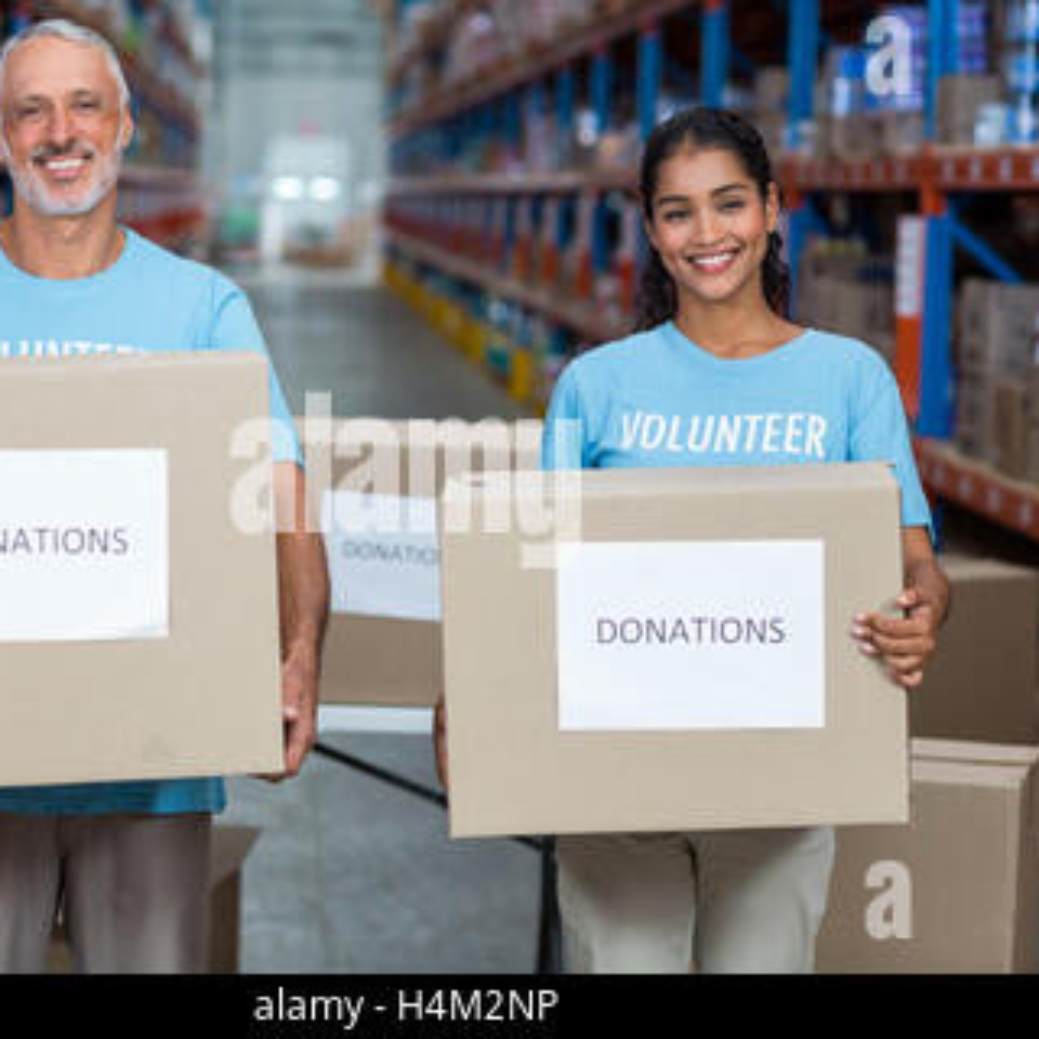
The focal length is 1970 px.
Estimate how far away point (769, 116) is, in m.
6.871
